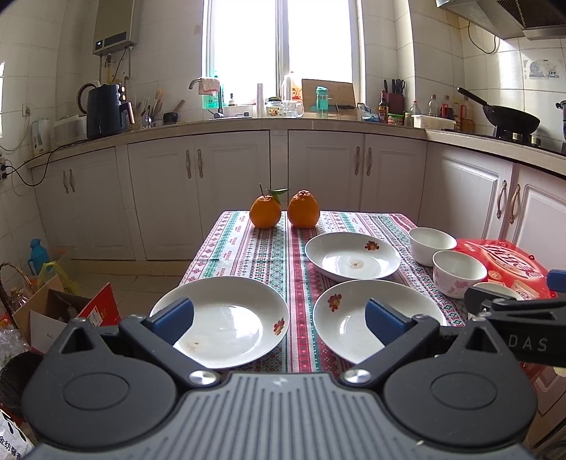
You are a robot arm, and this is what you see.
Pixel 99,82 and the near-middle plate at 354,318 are 2.09 m apart.
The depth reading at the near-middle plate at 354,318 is 0.35 m.
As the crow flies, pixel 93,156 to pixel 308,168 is 1.17 m.
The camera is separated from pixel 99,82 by 1.31 m.
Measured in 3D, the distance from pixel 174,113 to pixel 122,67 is 0.60 m.
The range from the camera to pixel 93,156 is 1.13 m.
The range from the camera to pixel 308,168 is 1.25 m.
